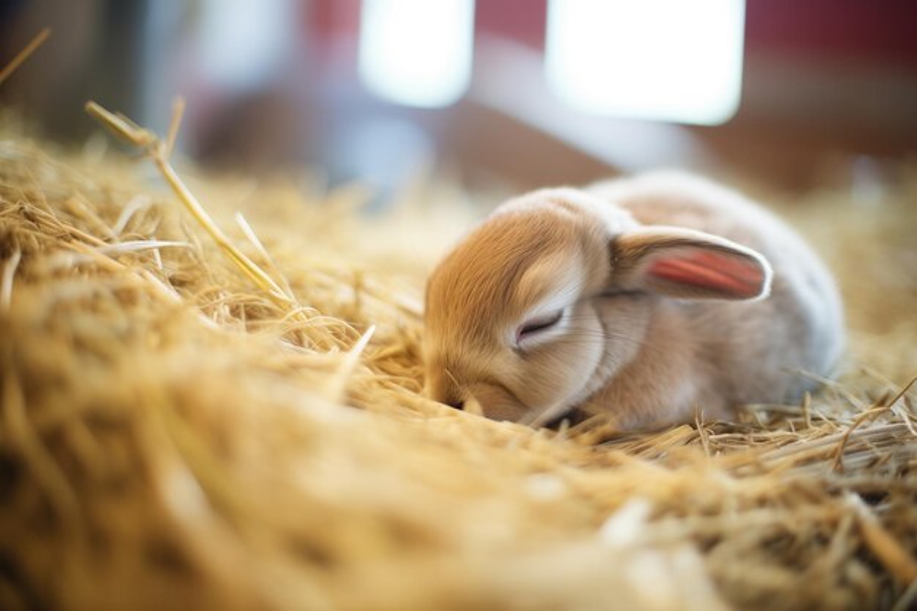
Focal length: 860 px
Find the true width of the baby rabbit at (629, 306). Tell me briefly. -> Just about 0.073 meters.
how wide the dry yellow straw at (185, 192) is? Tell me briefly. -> Just about 0.004 meters.
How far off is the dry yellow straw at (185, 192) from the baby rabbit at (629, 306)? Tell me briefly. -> Roughly 0.136 meters.
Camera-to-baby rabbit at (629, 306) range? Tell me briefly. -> Close to 0.263 meters.
